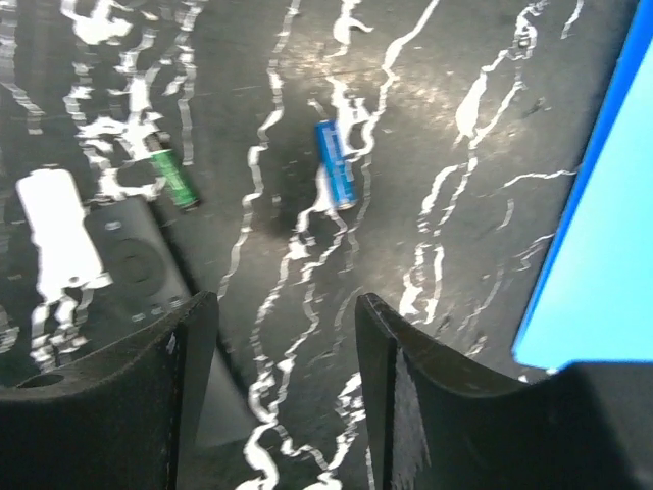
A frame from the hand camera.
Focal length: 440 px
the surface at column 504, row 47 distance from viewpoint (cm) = 20.4
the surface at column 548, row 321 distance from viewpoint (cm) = 23.7
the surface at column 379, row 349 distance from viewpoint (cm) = 9.4
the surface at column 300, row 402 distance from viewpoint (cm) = 26.1
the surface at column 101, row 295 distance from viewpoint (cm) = 24.4
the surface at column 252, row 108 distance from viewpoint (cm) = 21.4
